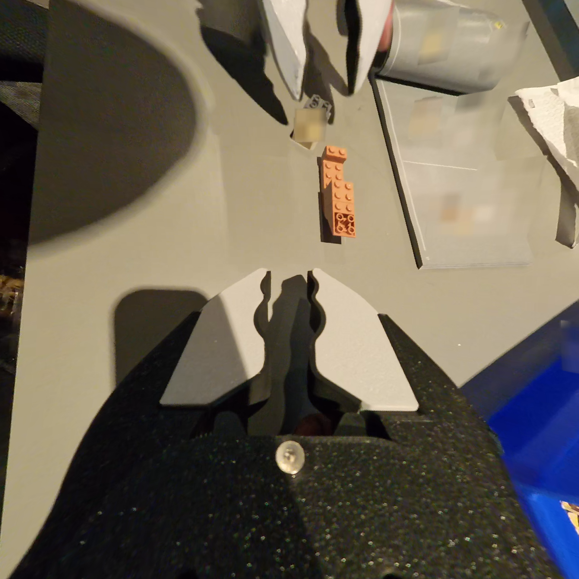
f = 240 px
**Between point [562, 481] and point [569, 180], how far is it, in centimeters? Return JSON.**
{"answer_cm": 33.6}

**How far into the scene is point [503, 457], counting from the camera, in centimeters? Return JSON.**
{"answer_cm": 13.3}

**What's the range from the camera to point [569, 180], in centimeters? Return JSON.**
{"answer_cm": 27.7}

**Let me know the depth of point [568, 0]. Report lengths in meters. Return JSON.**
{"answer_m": 0.419}

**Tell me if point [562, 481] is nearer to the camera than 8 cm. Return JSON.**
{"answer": false}

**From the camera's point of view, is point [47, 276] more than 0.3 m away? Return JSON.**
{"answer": false}

